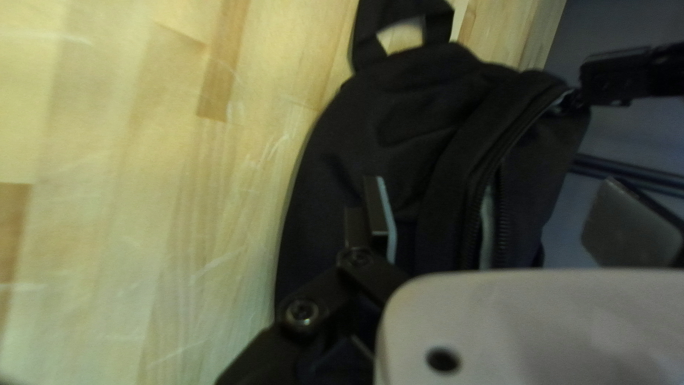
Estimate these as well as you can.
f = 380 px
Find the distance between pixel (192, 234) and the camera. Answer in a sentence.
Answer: Pixel (192, 234) is at a depth of 0.194 metres.
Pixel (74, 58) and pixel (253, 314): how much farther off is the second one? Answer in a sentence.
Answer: Depth-wise, pixel (253, 314) exceeds pixel (74, 58) by 0.116 metres.
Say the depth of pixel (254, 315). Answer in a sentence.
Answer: Measured from the camera, pixel (254, 315) is 0.250 metres away.
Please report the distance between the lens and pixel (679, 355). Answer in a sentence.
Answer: The depth of pixel (679, 355) is 0.063 metres.
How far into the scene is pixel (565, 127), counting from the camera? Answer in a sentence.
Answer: The distance from the camera to pixel (565, 127) is 0.287 metres.
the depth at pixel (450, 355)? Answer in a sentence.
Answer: Pixel (450, 355) sits 0.065 metres from the camera.
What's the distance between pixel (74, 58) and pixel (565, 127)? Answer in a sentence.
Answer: Between pixel (74, 58) and pixel (565, 127), the distance is 0.309 metres.
